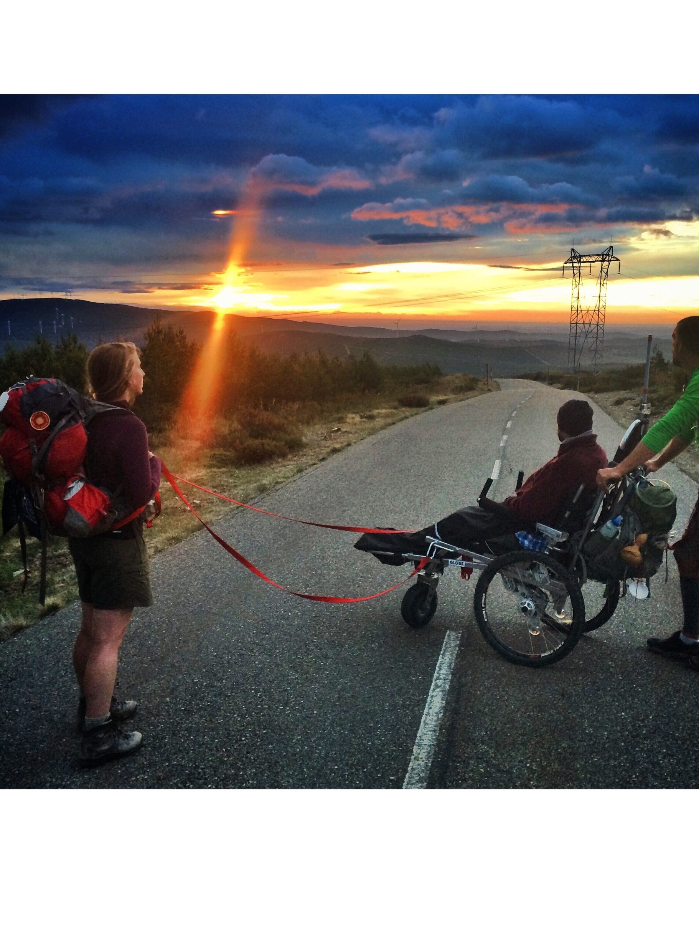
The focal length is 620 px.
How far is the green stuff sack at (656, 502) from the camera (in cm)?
367.8
